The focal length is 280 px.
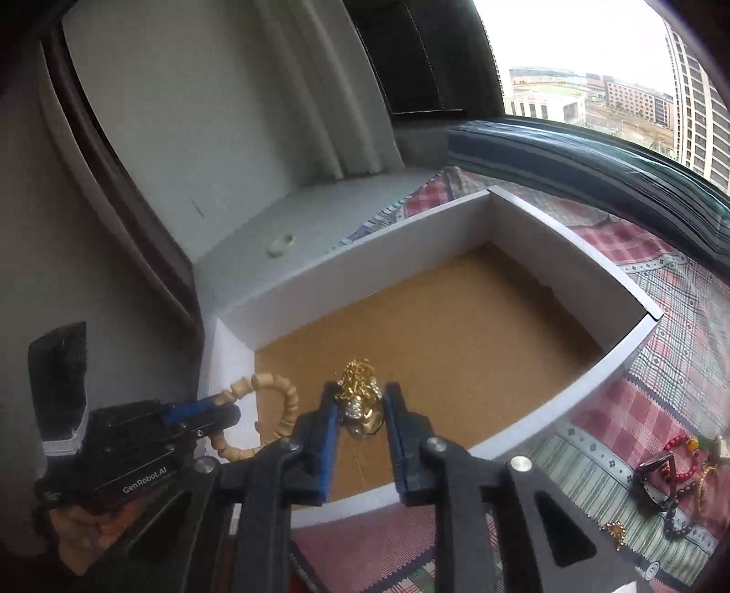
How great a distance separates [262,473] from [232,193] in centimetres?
103.8

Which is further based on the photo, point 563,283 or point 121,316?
point 121,316

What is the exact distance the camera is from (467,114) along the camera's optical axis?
630mm

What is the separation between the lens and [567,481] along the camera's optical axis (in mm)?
179

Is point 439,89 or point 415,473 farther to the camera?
point 439,89

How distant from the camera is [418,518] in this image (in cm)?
21.5

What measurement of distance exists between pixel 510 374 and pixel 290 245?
0.567m

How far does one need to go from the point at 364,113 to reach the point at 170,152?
657 millimetres

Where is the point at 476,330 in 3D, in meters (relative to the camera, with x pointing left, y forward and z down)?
(-0.148, 0.334, 0.021)

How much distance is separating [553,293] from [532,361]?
111mm

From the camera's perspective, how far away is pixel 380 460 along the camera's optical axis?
0.268m

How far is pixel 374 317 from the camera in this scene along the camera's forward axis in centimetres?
40.6

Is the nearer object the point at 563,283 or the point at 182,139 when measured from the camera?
the point at 563,283

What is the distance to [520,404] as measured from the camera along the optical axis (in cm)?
25.4

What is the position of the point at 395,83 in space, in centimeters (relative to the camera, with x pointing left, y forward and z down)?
(-12.2, 72.0, -80.1)

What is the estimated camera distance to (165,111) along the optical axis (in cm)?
57.4

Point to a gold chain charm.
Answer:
[361,392]

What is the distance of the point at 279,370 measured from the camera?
401mm
